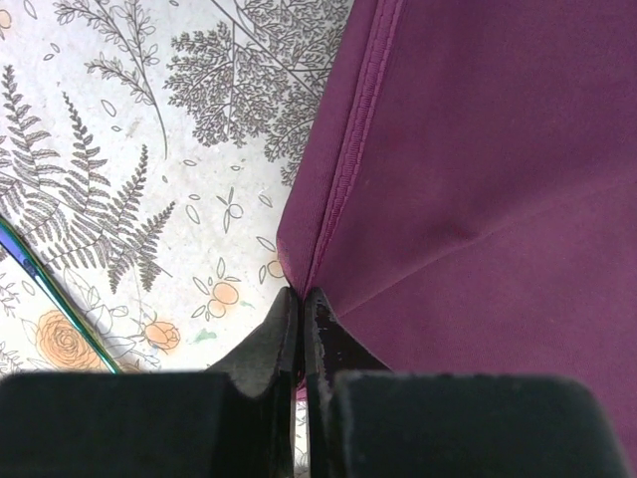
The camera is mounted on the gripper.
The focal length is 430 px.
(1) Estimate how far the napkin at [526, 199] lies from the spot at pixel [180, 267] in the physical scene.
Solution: ~156 mm
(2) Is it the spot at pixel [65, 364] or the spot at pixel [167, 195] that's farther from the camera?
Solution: The spot at pixel [65, 364] lies farther out.
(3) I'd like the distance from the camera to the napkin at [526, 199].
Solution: It's about 174 mm away.
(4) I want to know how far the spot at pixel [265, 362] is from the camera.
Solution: Roughly 81 mm.
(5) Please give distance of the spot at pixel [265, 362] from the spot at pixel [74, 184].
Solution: 169 mm or so.
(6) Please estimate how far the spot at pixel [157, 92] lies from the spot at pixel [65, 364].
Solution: I'd say 160 mm.
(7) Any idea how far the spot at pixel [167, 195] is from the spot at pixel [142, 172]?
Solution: About 15 mm apart.
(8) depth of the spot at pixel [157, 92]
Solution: The depth is 184 mm.
